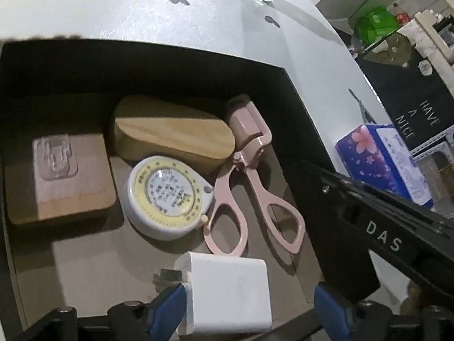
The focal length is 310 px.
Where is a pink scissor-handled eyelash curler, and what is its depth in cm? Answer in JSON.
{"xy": [252, 183], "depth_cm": 22.3}
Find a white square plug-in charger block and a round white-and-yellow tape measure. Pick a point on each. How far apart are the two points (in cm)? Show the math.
White square plug-in charger block: at (227, 294), depth ≈ 16.8 cm
Round white-and-yellow tape measure: at (166, 198), depth ≈ 17.9 cm
Offset across the image ≈ 6.5 cm
Depth offset = 17.9 - 16.8 = 1.1 cm
Total distance = sqrt(offset across the image^2 + depth offset^2) = sqrt(6.5^2 + 1.1^2) = 6.6 cm
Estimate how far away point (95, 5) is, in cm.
22.5
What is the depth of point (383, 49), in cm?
139.7
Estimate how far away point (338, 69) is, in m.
0.46
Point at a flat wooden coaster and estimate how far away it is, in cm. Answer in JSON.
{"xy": [62, 179], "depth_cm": 14.7}
